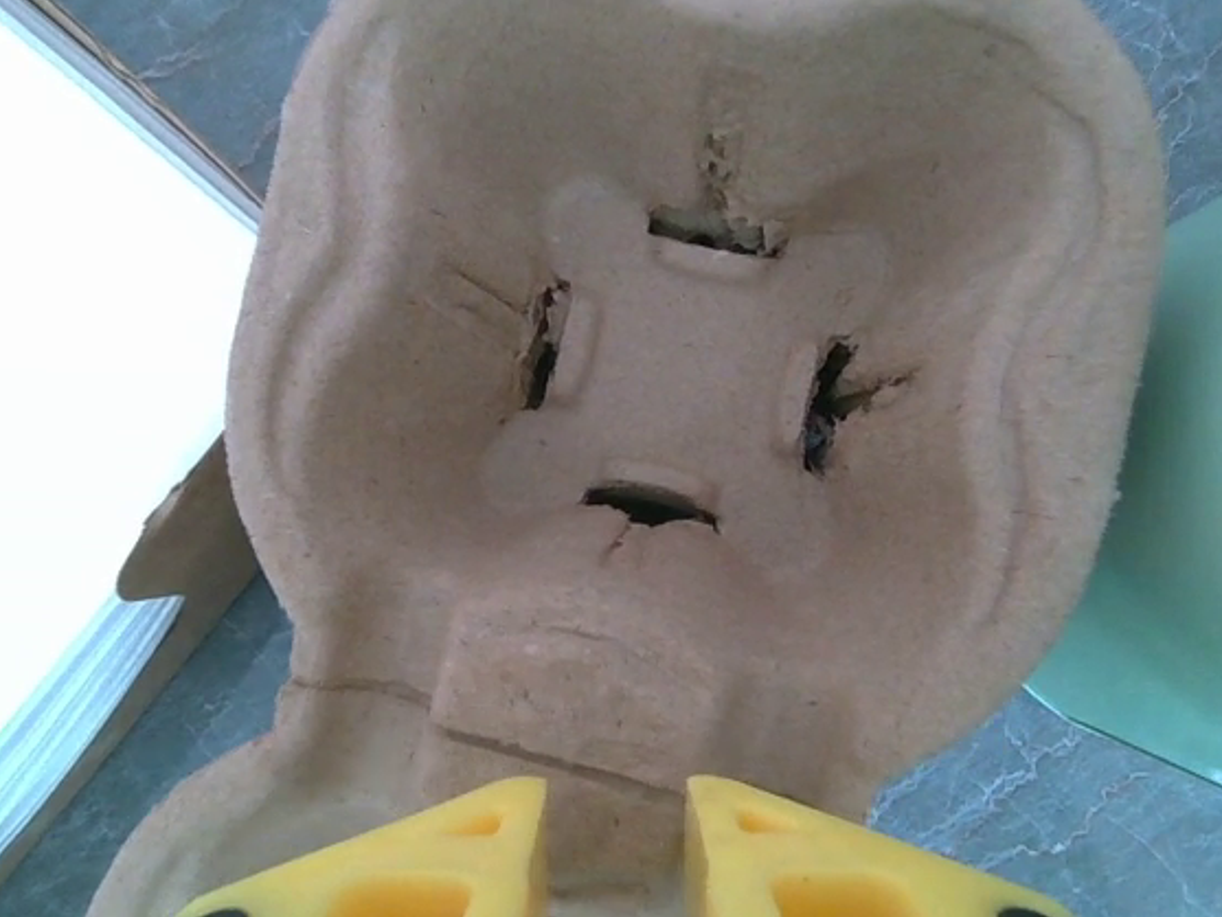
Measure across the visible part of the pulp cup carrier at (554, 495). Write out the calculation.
Actual span ≈ 9.8 cm
Opposite edges: (226, 413), (1060, 622)
Span in the image = sqrt((1060 - 226)^2 + (622 - 413)^2) = 860 px
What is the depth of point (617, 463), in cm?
13.4
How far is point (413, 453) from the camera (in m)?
0.11
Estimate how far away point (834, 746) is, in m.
0.10
